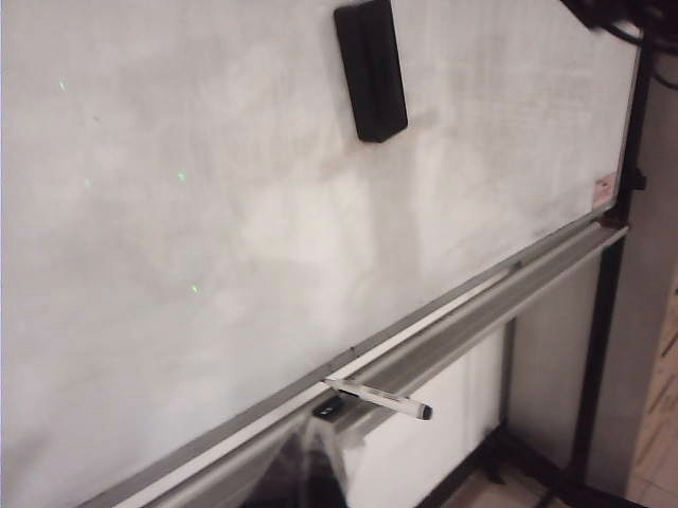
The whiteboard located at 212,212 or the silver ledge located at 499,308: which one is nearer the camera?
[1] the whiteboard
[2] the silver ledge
1
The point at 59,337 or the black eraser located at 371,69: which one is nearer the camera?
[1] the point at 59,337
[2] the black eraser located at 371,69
1
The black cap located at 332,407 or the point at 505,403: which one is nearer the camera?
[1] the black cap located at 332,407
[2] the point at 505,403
1
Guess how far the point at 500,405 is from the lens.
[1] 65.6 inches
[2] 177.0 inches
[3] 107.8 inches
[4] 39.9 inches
1
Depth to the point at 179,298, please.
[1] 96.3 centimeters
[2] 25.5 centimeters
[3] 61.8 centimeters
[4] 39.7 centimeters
4
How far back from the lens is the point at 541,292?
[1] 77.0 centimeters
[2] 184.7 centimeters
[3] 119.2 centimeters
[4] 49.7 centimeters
1
